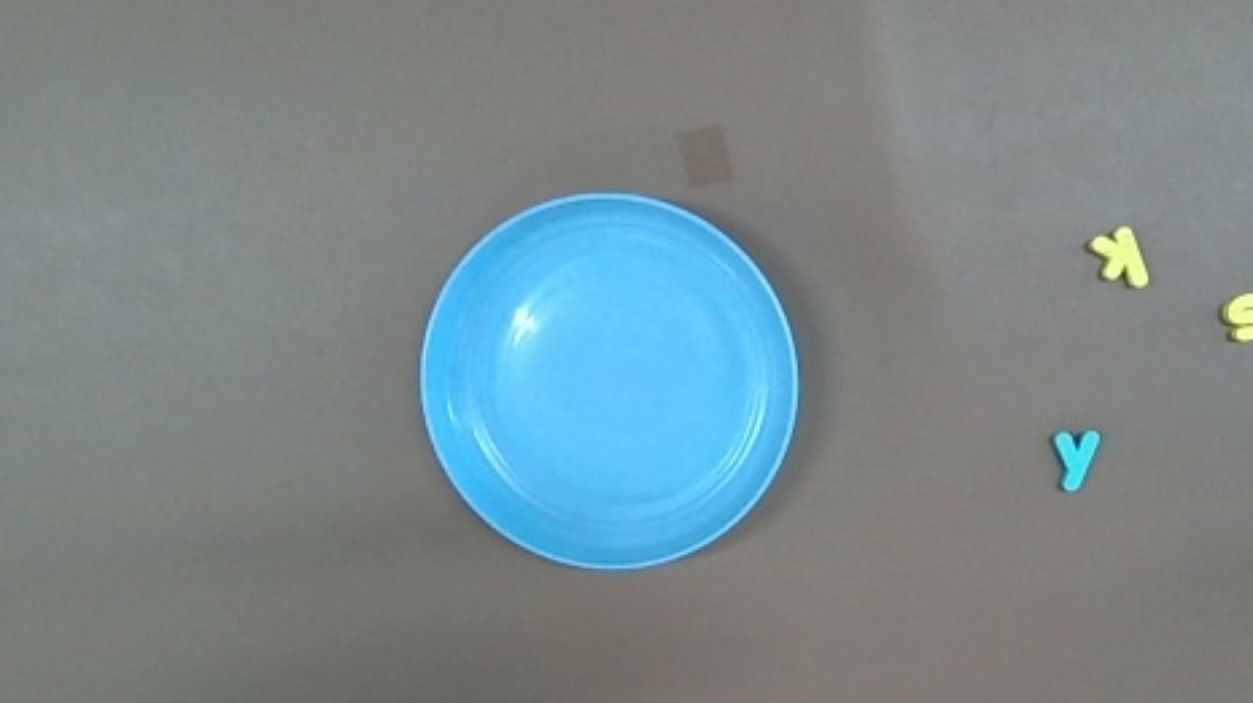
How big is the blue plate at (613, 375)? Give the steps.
Physical size ~ 19.7 cm
Opposite edges: (421, 381), (796, 381)
Size in pixels = 796 - 421 = 375 px
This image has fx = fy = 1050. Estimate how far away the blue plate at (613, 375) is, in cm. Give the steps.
Depth = focal length * physical size / size in pixels = 1050 * 19.7 / 375 = 55.2 cm
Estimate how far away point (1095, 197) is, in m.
0.56
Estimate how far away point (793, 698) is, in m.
0.59
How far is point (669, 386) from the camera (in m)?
0.57
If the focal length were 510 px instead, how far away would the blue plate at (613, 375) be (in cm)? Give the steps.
Depth = focal length * physical size / size in pixels = 510 * 19.7 / 375 = 26.8 cm
